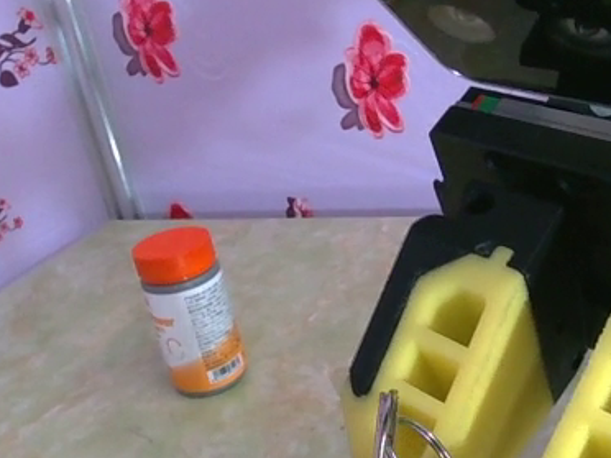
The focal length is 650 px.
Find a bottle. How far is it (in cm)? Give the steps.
Location: (191, 312)
Edges: (166, 231), (217, 390)
Size in the image = sqrt((217 - 166)**2 + (390 - 231)**2) = 167 px
True size ~ 11.4 cm
Distance from the camera = focal length * true size / size in the image = 650 * 11.4 / 167 = 44.4 cm
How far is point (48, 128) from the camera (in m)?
0.751
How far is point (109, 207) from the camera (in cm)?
84.3
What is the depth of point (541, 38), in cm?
8.5
